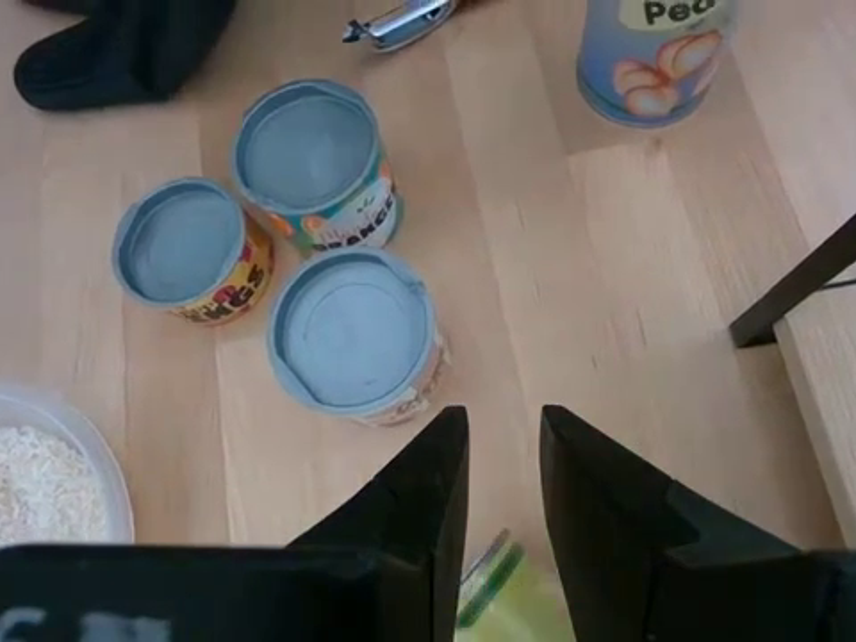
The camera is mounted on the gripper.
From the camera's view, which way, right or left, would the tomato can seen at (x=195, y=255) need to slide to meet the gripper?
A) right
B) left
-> A
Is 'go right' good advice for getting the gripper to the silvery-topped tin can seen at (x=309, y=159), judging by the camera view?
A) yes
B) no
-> B
